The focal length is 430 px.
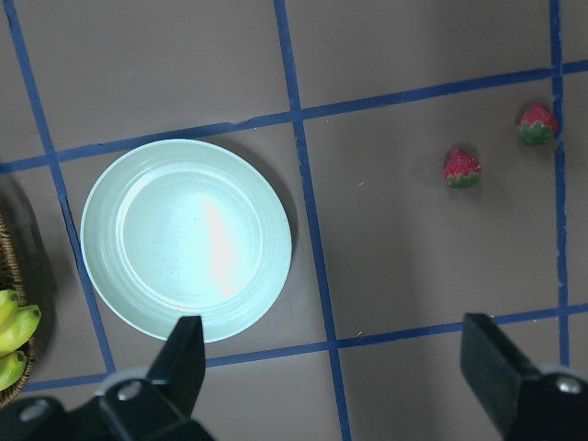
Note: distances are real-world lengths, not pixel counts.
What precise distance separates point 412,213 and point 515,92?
0.475 feet

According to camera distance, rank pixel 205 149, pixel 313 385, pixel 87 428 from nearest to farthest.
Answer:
1. pixel 87 428
2. pixel 205 149
3. pixel 313 385

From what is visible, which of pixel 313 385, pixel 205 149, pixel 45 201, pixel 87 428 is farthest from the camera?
pixel 313 385

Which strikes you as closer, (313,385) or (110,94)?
(110,94)

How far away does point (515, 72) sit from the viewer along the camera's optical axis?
390 mm

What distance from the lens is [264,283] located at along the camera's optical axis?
422 millimetres

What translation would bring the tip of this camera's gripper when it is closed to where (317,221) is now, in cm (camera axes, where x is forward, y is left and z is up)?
(26.3, -0.4, 3.6)

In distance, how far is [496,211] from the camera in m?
0.418

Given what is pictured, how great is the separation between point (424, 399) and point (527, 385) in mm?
398

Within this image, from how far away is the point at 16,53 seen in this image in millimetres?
391

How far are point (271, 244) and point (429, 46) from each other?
232 mm

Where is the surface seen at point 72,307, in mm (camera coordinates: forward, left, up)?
(445, 238, -92)

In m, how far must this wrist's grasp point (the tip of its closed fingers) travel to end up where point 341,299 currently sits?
0.286

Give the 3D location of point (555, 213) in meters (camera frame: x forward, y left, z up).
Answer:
(0.418, -0.248, 0.005)

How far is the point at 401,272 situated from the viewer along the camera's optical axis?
433 mm

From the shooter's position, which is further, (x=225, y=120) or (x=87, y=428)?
(x=225, y=120)

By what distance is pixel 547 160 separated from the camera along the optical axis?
1.336 ft

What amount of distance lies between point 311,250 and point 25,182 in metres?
0.288

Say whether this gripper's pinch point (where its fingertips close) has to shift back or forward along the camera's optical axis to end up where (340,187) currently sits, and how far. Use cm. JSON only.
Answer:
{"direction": "forward", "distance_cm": 25.6}

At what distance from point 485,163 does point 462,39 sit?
11.6 cm

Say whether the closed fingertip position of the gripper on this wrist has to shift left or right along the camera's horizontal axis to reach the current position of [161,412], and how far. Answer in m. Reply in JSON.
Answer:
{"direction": "left", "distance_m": 0.041}

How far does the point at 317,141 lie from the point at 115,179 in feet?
0.627

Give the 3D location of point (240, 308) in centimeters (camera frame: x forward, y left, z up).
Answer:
(42.8, 6.1, -8.9)

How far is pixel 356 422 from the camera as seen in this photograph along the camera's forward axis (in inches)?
18.58

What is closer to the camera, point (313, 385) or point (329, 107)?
point (329, 107)

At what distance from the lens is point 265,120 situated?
0.402 metres

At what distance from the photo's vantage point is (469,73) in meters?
0.390
